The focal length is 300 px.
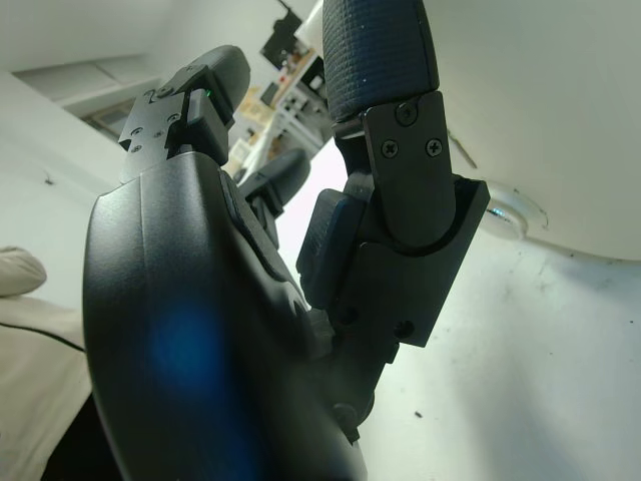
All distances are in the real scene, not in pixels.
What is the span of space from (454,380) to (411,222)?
147 mm

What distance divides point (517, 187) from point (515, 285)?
0.071m

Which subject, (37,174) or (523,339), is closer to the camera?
(523,339)

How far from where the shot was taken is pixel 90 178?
2.021 m

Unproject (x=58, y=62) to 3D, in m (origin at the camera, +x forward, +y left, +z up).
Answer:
(2.579, 2.255, 1.510)

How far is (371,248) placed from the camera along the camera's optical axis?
71mm

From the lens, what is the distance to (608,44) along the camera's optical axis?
0.072 metres

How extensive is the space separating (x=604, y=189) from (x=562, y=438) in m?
0.105

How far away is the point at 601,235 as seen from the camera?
130 millimetres

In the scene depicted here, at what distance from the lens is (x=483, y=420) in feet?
0.493

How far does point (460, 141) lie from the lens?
0.451ft

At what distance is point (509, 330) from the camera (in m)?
0.166

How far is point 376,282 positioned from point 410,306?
0.011 meters

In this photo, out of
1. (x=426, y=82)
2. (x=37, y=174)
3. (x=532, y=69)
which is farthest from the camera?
(x=37, y=174)

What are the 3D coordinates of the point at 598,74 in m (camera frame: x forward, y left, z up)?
(0.080, -0.079, 0.044)

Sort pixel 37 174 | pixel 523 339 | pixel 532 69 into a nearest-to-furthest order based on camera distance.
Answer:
pixel 532 69, pixel 523 339, pixel 37 174

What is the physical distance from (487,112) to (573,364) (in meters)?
0.123

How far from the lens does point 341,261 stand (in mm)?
74

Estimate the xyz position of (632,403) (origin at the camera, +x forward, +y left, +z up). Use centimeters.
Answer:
(11.3, -12.9, -6.9)

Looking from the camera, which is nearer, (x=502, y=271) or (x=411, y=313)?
(x=411, y=313)

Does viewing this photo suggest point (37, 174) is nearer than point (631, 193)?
No

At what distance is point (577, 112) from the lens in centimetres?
9.2

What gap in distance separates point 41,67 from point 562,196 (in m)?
3.662
